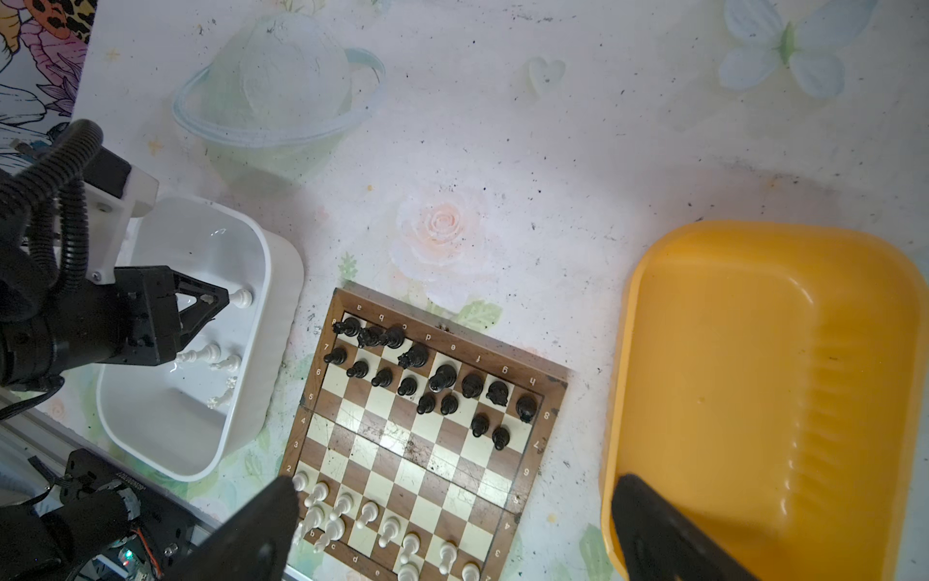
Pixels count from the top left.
Input: Would you disagree or agree with calling it a mistake to say the black pawn at pixel [501, 434] is right of the gripper from the camera's view?
Output: disagree
Input: Of the two sideways gaps around the yellow tray at pixel [769, 370], is the gap to the left border the smaller one?
Output: no
